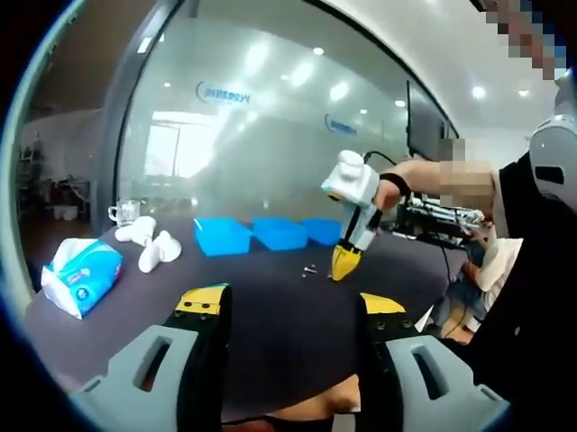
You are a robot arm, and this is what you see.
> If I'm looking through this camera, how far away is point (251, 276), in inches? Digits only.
12.9
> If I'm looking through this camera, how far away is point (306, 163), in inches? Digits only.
35.5
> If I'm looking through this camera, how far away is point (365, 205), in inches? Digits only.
10.6
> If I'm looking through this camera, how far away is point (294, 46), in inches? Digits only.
29.2
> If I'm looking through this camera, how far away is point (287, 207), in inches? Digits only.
35.1
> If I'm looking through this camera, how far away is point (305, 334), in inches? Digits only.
7.6
